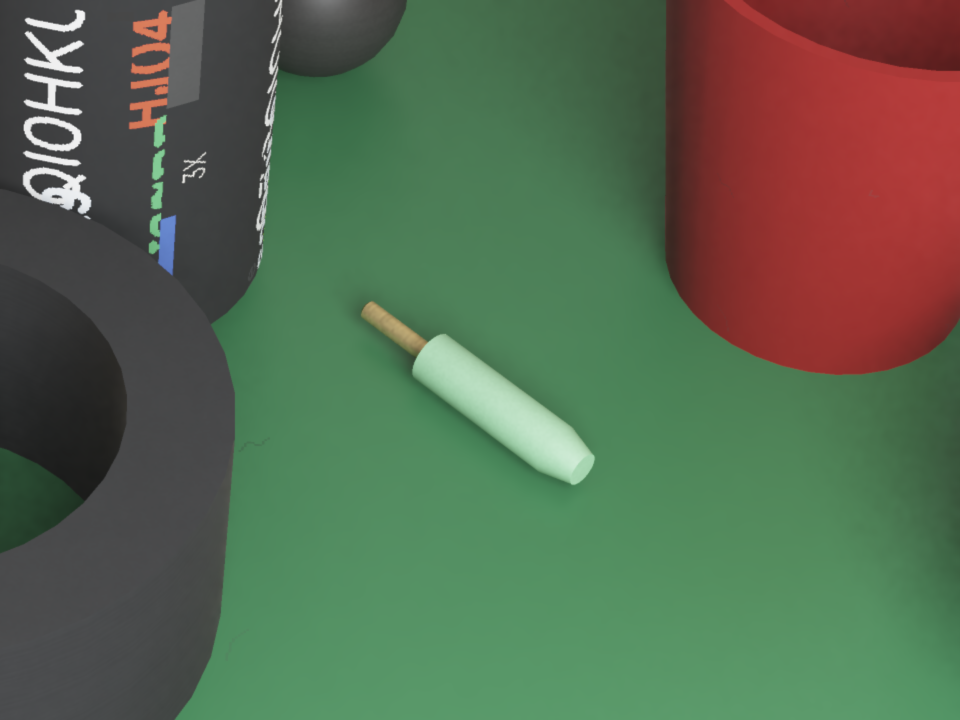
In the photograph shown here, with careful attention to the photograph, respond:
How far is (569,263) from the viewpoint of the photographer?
0.633 m

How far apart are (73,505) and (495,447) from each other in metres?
0.083

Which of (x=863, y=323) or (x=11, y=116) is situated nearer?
(x=11, y=116)

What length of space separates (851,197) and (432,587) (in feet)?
0.352

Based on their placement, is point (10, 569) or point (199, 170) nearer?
point (10, 569)

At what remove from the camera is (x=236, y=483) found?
1.901 ft

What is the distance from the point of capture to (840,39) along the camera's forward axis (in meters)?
0.641

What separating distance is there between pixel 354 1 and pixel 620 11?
0.080 m

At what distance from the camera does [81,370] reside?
0.550 meters

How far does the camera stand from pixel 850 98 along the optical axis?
55.3 centimetres

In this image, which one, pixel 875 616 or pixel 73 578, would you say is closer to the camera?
pixel 73 578

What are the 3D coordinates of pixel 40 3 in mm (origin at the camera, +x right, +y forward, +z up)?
(-76, 530, 62)

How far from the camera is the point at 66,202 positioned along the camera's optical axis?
0.562 m

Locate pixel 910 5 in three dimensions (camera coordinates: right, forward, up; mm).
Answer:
(89, 633, 73)

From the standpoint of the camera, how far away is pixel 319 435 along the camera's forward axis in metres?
0.591

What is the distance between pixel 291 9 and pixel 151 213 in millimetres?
87

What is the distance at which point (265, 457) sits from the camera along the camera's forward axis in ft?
1.920
